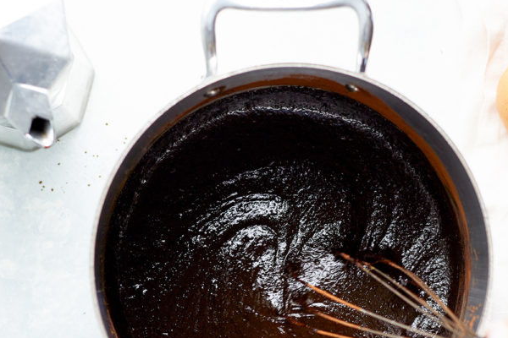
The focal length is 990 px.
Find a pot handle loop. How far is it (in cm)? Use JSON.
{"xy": [288, 3], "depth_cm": 56.6}
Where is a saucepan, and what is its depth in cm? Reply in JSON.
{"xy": [359, 97], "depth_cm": 62.0}
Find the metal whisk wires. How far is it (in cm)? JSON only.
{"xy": [397, 330], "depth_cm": 62.1}
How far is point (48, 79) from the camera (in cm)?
60.8
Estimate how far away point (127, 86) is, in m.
0.66
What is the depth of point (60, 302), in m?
0.66
